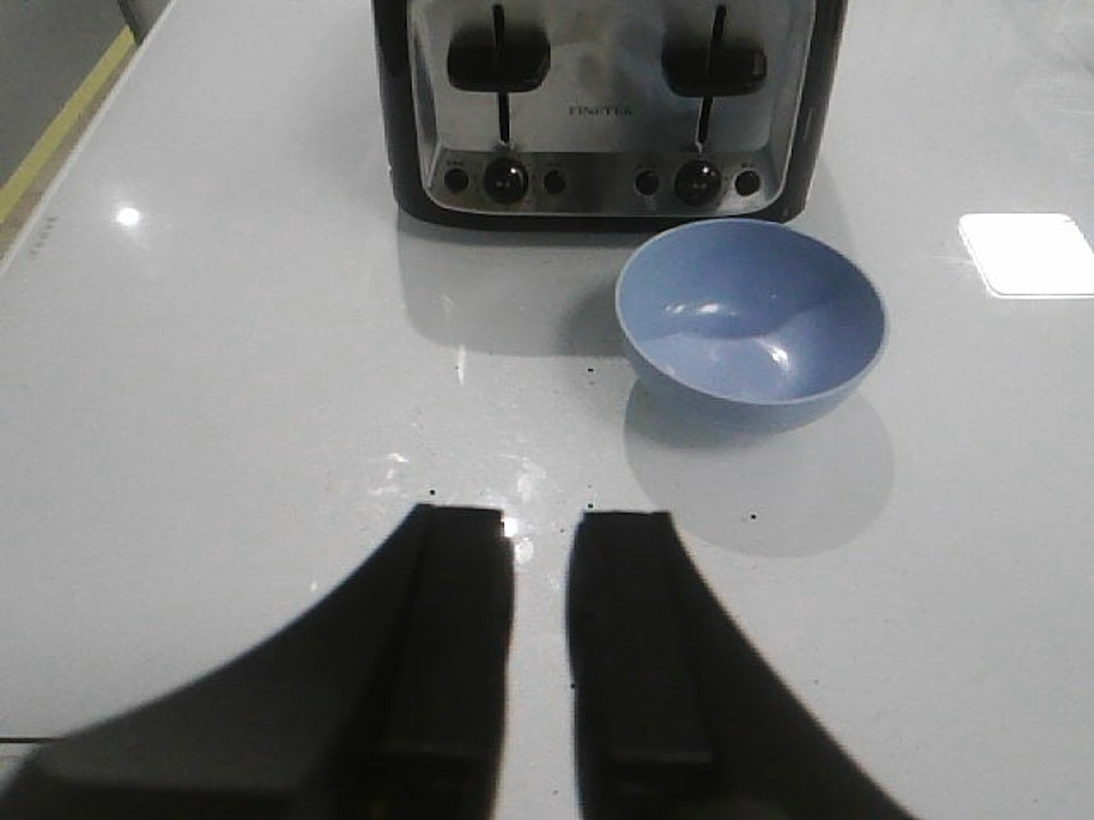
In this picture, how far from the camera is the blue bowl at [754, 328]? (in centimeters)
~48.0 cm

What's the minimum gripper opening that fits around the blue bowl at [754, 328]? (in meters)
~0.131 m

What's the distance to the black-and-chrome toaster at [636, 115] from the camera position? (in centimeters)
~48.0 cm

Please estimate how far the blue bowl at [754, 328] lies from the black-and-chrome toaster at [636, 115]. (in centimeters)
~13.9 cm

